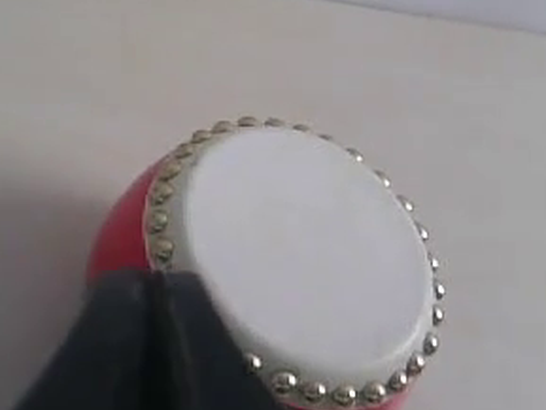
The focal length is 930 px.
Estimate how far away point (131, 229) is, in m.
0.362
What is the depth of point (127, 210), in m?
0.374
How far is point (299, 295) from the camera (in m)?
0.341
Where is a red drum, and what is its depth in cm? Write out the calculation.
Location: (316, 267)
Edges: (153, 164), (428, 362)
Apparent size = sqrt((428 - 153)^2 + (362 - 164)^2) = 339 px
Physical size: about 12.7 cm
Distance from the camera = focal length * physical size / apparent size = 930 * 12.7 / 339 = 34.8 cm
